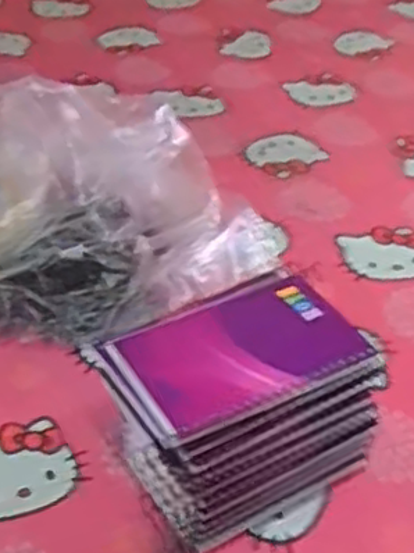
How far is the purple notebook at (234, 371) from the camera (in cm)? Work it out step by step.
Edge pixels: (123, 404), (340, 314)
Real size ≈ 13.3 cm
Apparent size = √((340 − 123)² + (404 − 314)²) = 235 px
Focal length ≈ 860 px
Distance from the camera = focal length × real size ÷ apparent size = 860 × 13.3 ÷ 235 = 48.7 cm
